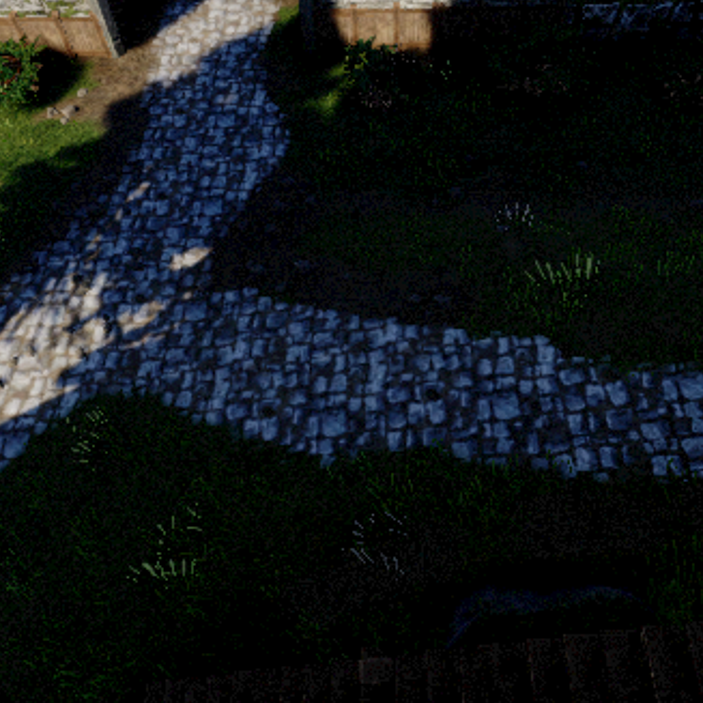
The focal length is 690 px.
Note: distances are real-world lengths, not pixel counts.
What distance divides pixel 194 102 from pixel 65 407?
329 inches

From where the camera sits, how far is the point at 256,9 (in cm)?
1893

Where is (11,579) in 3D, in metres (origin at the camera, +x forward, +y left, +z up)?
(10.71, 5.19, -3.53)

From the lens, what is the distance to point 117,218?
15.0m

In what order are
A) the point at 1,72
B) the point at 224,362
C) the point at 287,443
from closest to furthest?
the point at 287,443 < the point at 224,362 < the point at 1,72

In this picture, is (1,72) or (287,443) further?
(1,72)

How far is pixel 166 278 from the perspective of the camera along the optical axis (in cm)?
1404

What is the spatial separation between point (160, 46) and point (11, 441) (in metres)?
11.2

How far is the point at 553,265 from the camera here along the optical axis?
12.4 metres

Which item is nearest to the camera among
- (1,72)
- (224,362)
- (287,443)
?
(287,443)

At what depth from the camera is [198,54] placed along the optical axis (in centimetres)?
1798

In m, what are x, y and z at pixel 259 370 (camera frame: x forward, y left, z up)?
(12.31, 1.61, -0.37)

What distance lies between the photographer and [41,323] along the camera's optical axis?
13601 millimetres

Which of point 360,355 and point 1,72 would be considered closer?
point 360,355

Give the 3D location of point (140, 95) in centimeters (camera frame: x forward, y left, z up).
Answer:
(1720, 505, 615)

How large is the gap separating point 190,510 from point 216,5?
14758 mm

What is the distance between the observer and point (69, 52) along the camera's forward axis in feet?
59.1

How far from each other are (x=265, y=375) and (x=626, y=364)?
6.04m

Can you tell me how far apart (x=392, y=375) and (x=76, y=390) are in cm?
579

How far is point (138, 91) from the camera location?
1729cm

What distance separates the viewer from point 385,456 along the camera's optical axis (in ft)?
35.4

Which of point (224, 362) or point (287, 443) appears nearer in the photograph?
point (287, 443)

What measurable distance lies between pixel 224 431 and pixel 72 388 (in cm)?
316
